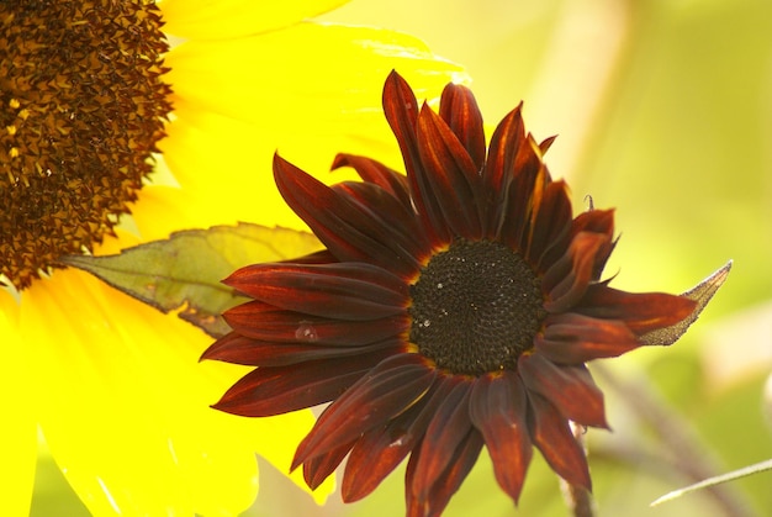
the flower disc florets @ column 475, row 307 distance from lens: 39.3cm
depth of the spot at column 0, row 264: 46.0cm
distance from camera to the spot at column 468, row 243: 40.4cm
direct distance the yellow petal @ column 286, row 110–the flower disc florets @ column 475, row 307: 9.2cm
the yellow petal @ column 286, row 110 z-depth: 45.6cm
the maroon petal @ column 286, row 351 depth estimate: 39.1cm
the green leaf @ column 196, row 268 camera depth: 41.0cm
the spot at column 12, row 109 range from camera: 44.3cm
